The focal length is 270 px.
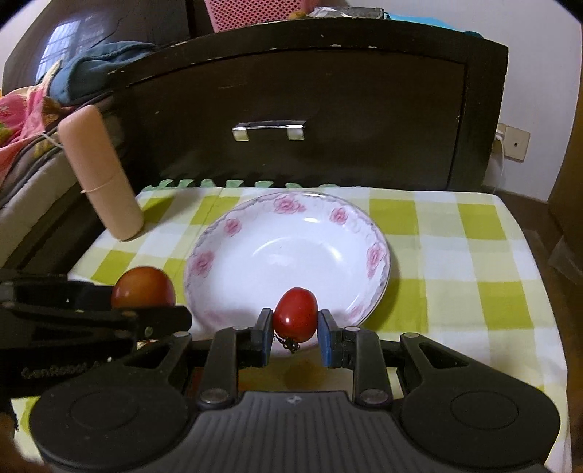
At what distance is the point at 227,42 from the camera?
0.235m

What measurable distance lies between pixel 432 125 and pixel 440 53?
0.086 metres

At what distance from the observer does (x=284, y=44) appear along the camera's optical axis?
0.228m

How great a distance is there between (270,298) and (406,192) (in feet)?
0.686

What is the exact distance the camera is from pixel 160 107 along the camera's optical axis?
31.9 cm

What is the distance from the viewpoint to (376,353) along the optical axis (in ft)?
0.254

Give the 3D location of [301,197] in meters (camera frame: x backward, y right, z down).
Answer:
(-0.287, 0.008, -0.059)

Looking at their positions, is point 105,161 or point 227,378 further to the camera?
point 105,161

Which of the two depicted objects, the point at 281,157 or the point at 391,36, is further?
the point at 281,157

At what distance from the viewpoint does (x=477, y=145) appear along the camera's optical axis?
0.799 feet

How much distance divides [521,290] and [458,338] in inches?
3.73

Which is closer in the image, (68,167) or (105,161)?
(105,161)

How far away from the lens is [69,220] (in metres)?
0.306

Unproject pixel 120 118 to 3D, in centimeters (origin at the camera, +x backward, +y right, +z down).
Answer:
(-34.5, -29.1, -22.5)

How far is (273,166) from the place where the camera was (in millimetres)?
350

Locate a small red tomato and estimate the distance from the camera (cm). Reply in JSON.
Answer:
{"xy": [295, 320], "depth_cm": 13.3}

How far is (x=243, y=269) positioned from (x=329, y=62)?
0.770ft

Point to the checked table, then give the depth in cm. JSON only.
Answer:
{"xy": [455, 254], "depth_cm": 24.2}

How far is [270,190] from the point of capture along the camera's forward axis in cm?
35.2
